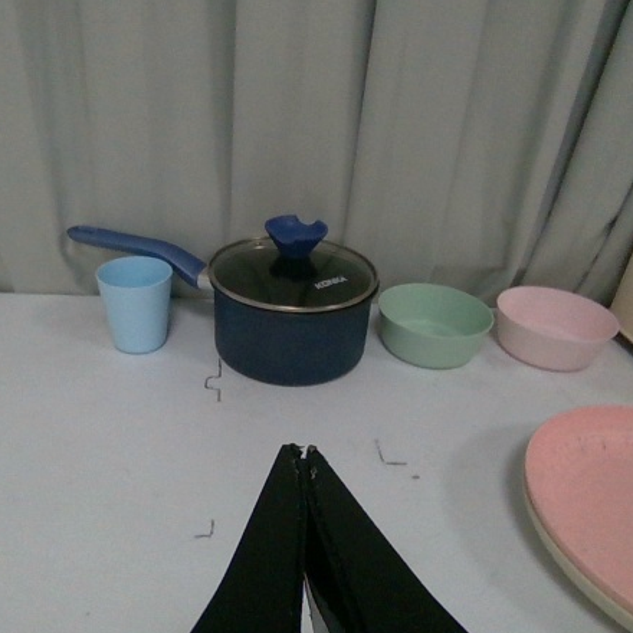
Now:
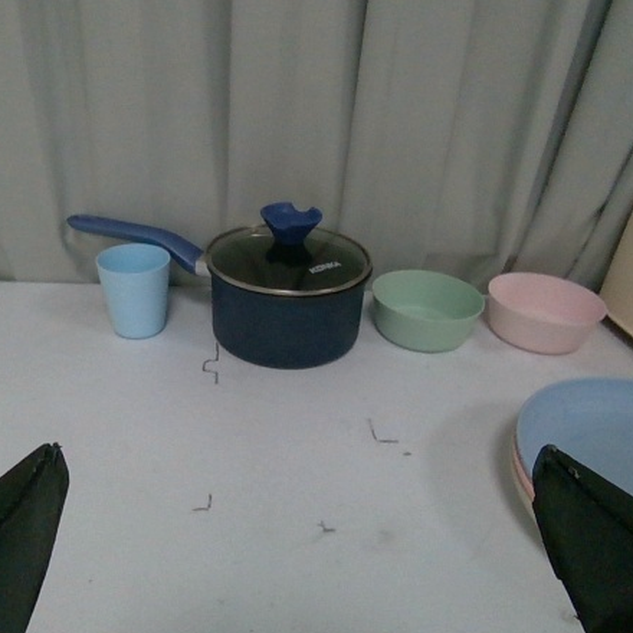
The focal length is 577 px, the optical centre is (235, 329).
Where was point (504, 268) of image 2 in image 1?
[513, 281]
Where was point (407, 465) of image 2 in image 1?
[416, 489]
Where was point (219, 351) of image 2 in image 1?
[221, 367]
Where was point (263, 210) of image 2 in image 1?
[268, 224]
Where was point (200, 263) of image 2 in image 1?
[203, 277]
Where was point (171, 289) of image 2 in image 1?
[173, 302]
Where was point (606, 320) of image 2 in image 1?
[618, 336]
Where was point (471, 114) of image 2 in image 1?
[480, 125]
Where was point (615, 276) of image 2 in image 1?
[626, 291]
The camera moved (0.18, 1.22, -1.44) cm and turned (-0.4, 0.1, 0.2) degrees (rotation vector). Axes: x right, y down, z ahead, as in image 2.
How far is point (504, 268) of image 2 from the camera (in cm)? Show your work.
In image 1: (513, 281)
Lens distortion: small
Corrected for the turn = (513, 281) rotated by (0.4, -0.1, -0.2) degrees = (512, 276)
Disparity in x = 512 - 504 = 8 px, too small to triangulate
Depth by eye ≈ 68.2 cm
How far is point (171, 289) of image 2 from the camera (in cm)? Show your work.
In image 1: (173, 302)
Lens distortion: small
Corrected for the turn = (173, 302) rotated by (0.4, -0.1, -0.2) degrees = (172, 298)
Disparity in y = 298 - 289 = 9 px, too small to triangulate
Depth by eye ≈ 72.4 cm
